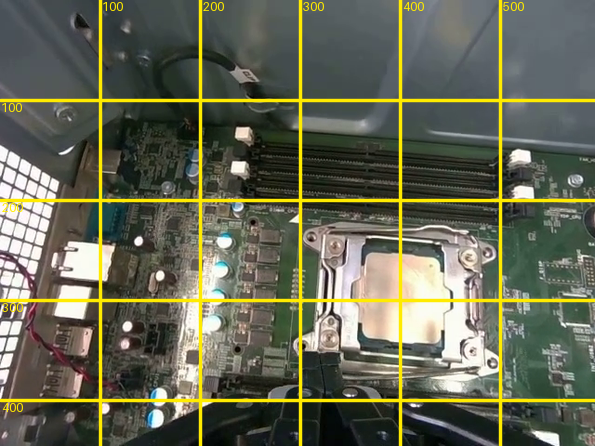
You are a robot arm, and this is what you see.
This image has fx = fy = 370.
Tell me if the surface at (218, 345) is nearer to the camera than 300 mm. Yes
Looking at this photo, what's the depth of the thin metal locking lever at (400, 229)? 195 mm
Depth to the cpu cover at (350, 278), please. 186 mm
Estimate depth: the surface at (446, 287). 184 mm
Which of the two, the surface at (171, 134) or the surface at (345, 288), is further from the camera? The surface at (171, 134)
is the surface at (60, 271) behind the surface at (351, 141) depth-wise No
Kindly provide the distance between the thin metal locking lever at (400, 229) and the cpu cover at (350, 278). 38 mm
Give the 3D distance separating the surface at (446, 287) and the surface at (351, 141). 94 mm
